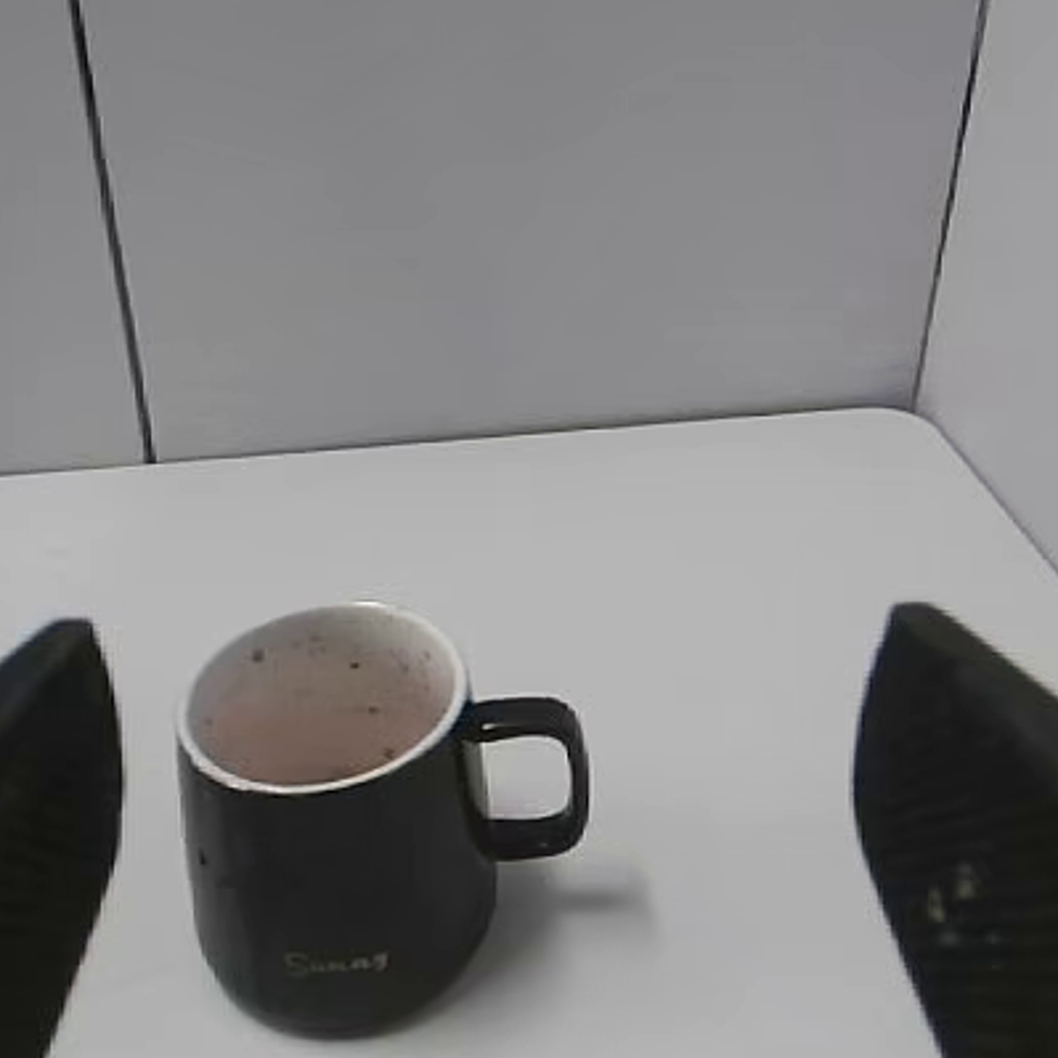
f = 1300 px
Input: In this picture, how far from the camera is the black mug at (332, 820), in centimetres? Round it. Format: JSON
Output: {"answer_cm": 32}
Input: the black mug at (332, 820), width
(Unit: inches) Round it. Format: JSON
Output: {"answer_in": 4}
